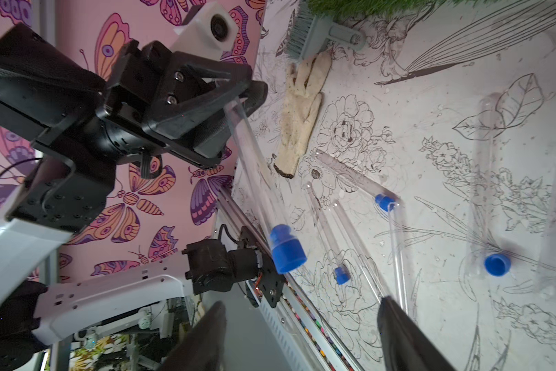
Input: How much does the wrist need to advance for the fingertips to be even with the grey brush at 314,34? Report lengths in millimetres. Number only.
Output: 400
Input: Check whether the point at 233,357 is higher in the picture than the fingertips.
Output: no
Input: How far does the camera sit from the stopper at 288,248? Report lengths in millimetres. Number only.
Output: 115
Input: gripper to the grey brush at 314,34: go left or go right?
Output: right
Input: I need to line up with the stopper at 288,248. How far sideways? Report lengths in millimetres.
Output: left 8
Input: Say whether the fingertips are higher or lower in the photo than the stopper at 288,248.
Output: lower
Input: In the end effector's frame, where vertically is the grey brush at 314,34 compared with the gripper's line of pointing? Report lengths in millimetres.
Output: up 122
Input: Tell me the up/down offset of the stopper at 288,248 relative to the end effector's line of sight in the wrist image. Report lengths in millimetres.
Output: up 9
